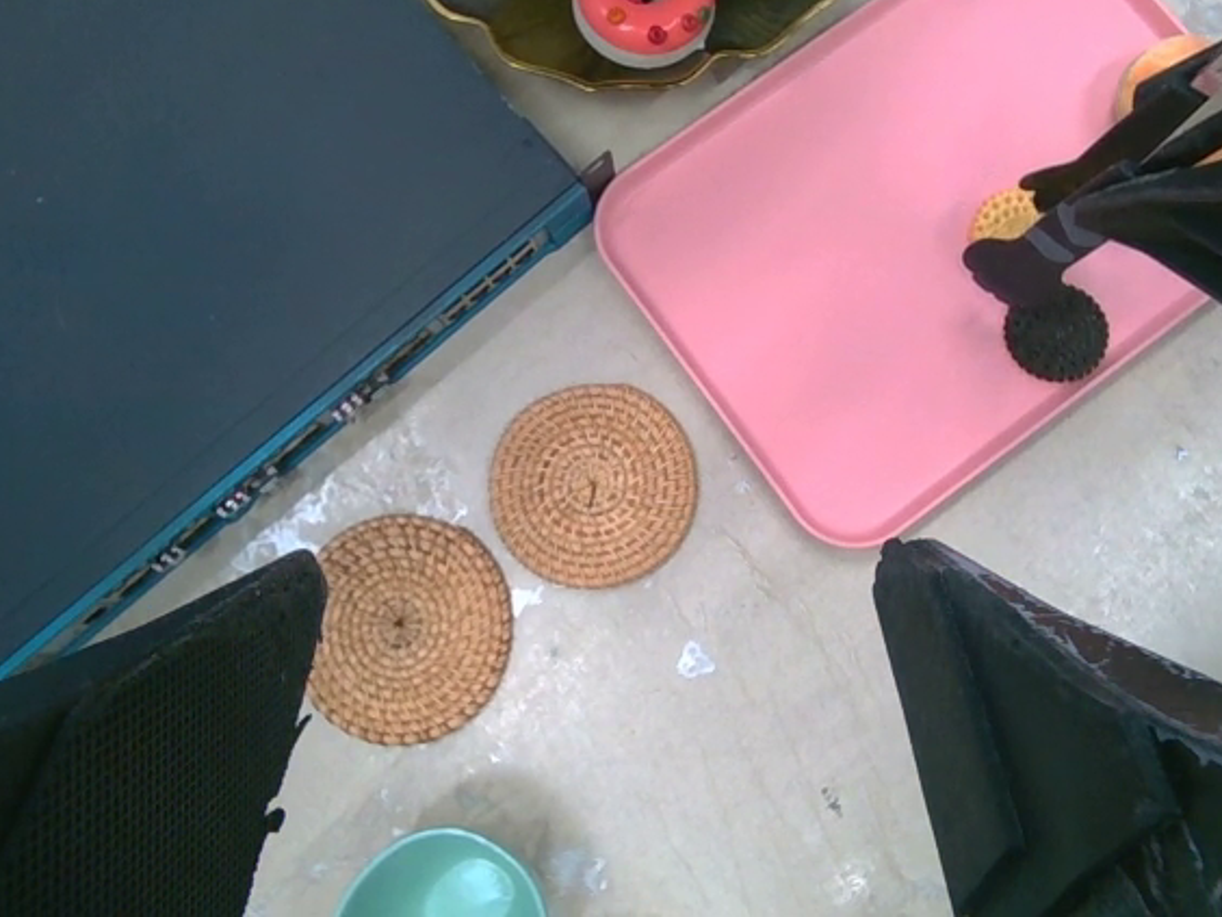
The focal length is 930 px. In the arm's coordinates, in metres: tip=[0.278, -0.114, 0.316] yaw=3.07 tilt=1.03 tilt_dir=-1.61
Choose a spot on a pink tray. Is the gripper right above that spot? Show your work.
Pink tray: at (781, 228)
Spot straight below the gripper: (678, 583)
Gap right in the picture ≈ 0.052 m
Gap up in the picture ≈ 0.174 m
Picture right, in the arm's axes = (cos(yaw), sin(yaw)) = (cos(3.07), sin(3.07)) = (-0.997, 0.072)
Picture up, in the arm's axes = (-sin(yaw), cos(yaw)) = (-0.072, -0.997)
Move = gap right × picture right + gap up × picture up = 0.052 × (-0.997, 0.072) + 0.174 × (-0.072, -0.997) = (-0.064, -0.170) m
Goal = tip + move = (0.278, -0.114) + (-0.064, -0.170) = (0.214, -0.284) m
Distance to move = √((-0.064)² + (-0.170)²) = 0.182 m
Lined up (within 0.02 m)? 0.182 ≥ 0.02, so no
